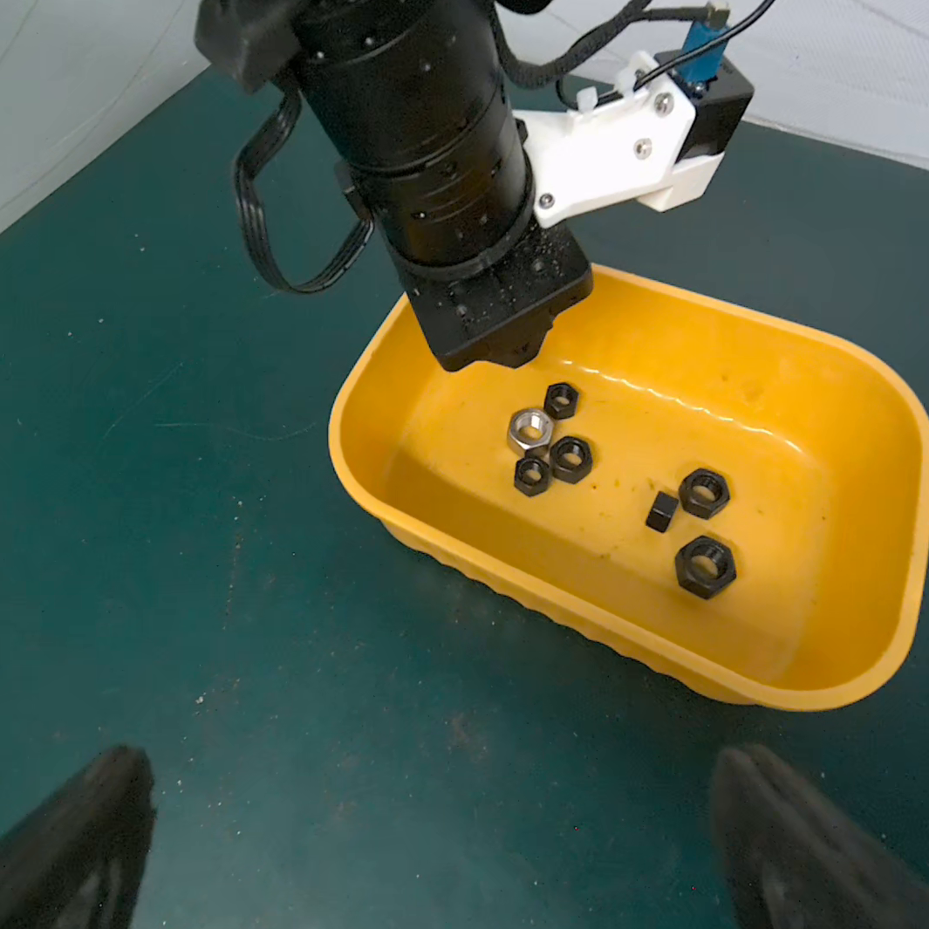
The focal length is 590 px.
**Question:** If a laser dot intended for the silver nut @ x=528, y=427 fell on the black nut @ x=702, y=558, would the dot be off to the right or left of where it should be?
A. right
B. left
**Answer:** A.

**Question:** The black nut @ x=702, y=558 would fall on which page of a book spread, right or left, if the image is printed as-is?
A. left
B. right
**Answer:** B.

**Question:** If the gripper needs to retreat from the silver nut @ x=528, y=427, does it go right or left from the camera's viewpoint?
A. left
B. right
**Answer:** A.

